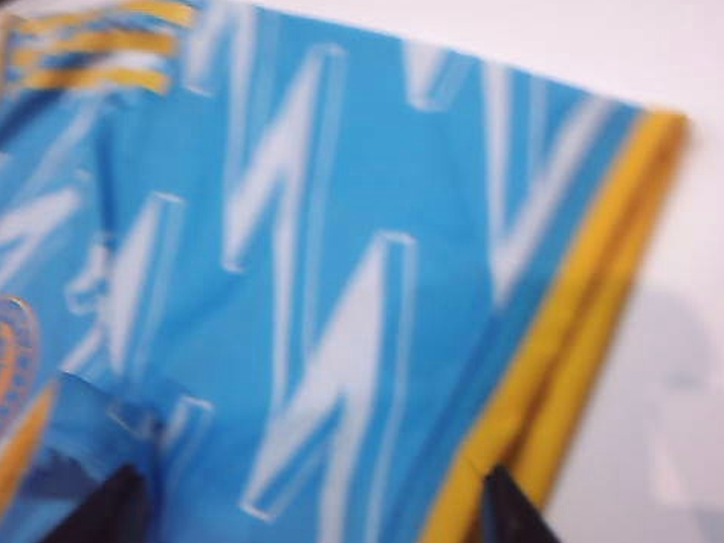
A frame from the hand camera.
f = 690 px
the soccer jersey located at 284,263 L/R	left
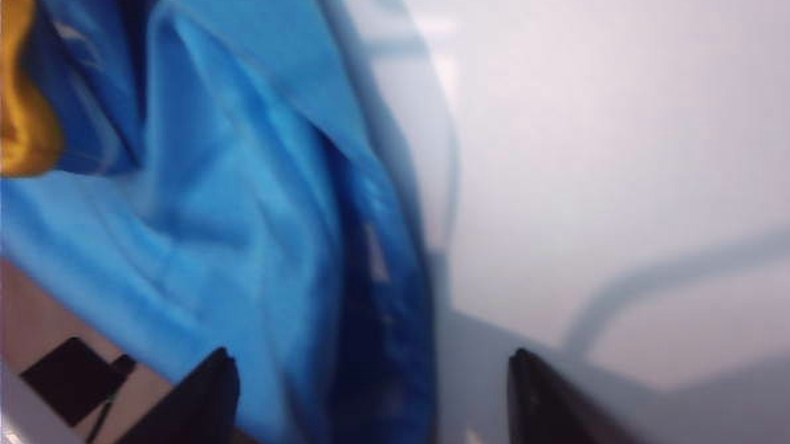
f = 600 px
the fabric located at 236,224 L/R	left
